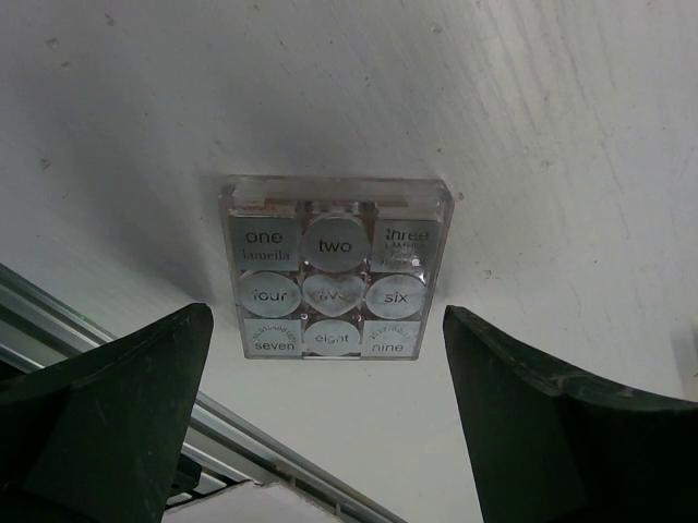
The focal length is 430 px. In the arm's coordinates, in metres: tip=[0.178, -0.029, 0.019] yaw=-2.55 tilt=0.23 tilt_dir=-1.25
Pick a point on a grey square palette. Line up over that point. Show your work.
Grey square palette: at (333, 267)
Going straight down, the gripper lands at: (325, 313)
Error right in the image ≈ 0.003 m
Error up in the image ≈ 0.024 m
Image right, in the arm's axes = (cos(yaw), sin(yaw)) = (cos(-2.55), sin(-2.55)) = (-0.830, -0.558)
Image up, in the arm's axes = (-sin(yaw), cos(yaw)) = (0.558, -0.830)
Move = error right × image right + error up × image up = 0.003 × (-0.830, -0.558) + 0.024 × (0.558, -0.830) = (0.011, -0.022) m
New position = tip + move = (0.178, -0.029) + (0.011, -0.022) = (0.189, -0.051) m
Distance to move = √(0.011² + (-0.022)²) = 0.025 m
Lined up to begin with (within 0.02 m)? 0.025 ≥ 0.02, so no
